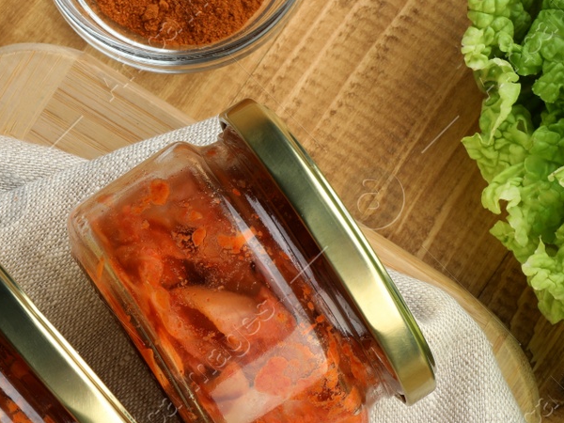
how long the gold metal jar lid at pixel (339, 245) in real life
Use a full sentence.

Based on the photo, the length of the gold metal jar lid at pixel (339, 245) is estimated at 0.065m.

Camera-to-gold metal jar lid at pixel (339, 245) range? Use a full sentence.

The scene depth at the gold metal jar lid at pixel (339, 245) is 0.263m.

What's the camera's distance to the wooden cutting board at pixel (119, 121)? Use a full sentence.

Relative to the camera, the wooden cutting board at pixel (119, 121) sits at a depth of 0.343m.

